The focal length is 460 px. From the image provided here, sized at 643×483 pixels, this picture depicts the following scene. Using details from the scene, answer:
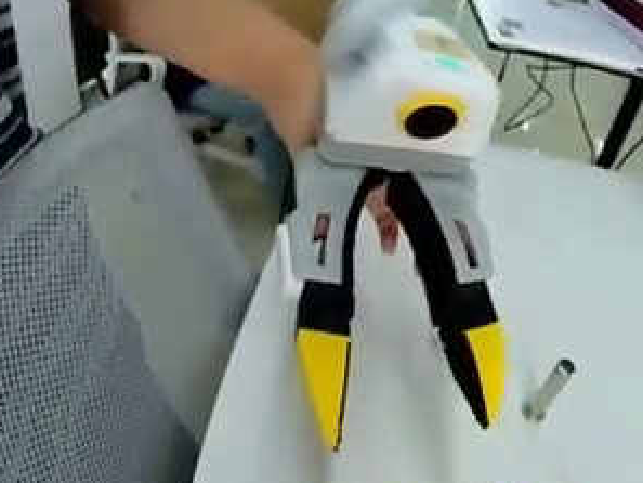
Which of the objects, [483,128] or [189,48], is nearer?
[483,128]

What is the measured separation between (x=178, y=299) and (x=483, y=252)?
0.193 m

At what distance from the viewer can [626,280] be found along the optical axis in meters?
0.359

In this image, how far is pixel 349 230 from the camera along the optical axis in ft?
0.688

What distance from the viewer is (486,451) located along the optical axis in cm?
24.5

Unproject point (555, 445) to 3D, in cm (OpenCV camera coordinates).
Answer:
(14.5, 13.1, 24.3)

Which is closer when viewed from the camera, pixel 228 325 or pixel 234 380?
pixel 234 380

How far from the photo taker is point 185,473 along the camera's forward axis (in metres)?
0.265

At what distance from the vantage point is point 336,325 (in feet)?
0.624

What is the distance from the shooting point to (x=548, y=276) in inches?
14.26

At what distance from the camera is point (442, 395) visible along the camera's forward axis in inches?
10.94

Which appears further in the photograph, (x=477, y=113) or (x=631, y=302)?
(x=631, y=302)

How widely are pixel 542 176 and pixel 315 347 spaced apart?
1.358 feet

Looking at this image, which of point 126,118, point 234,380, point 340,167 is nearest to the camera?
point 340,167

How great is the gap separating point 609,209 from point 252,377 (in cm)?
42.4

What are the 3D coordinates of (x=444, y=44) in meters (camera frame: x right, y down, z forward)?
(0.045, -0.082, 0.172)

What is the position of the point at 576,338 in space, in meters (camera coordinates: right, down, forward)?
(0.196, 0.074, 0.309)

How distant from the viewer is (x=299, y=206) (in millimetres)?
206

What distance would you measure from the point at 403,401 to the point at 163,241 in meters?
0.184

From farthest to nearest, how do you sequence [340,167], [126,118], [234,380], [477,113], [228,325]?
[228,325] → [234,380] → [126,118] → [340,167] → [477,113]

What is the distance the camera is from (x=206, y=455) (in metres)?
0.250

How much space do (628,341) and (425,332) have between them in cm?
17.4

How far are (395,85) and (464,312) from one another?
0.104m
